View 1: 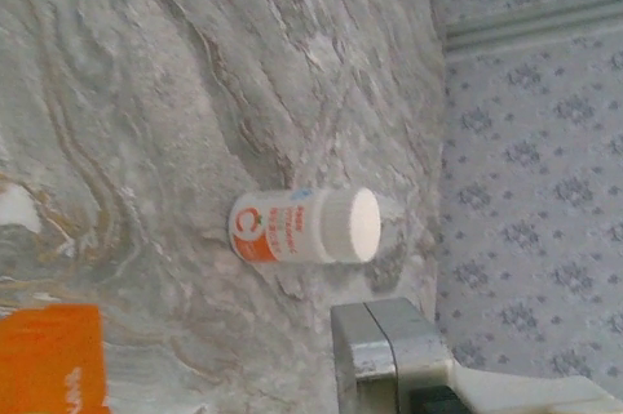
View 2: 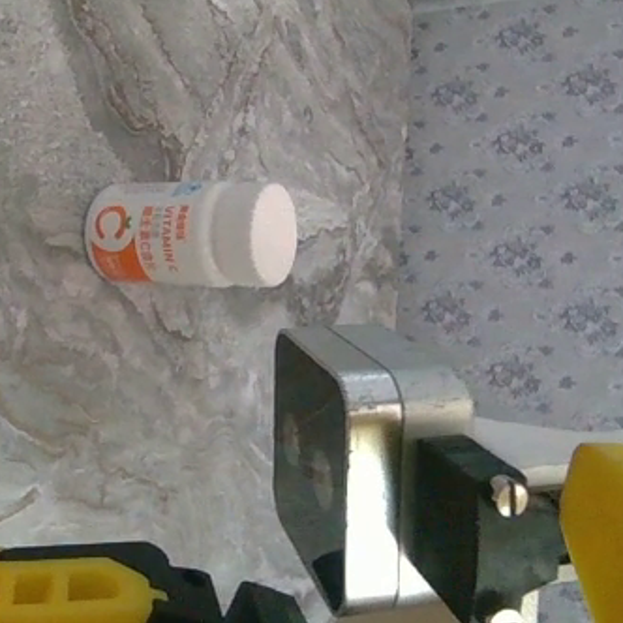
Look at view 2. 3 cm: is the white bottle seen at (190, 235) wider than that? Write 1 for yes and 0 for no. 1
